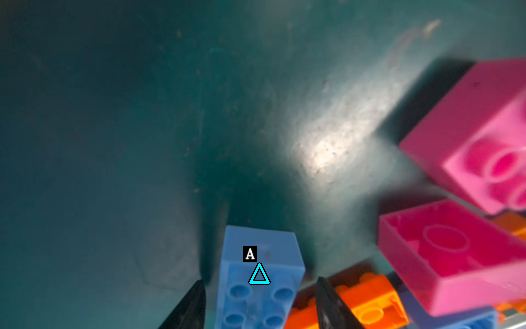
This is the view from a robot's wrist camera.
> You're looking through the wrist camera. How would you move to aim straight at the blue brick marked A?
Right by 0 mm; up by 28 mm
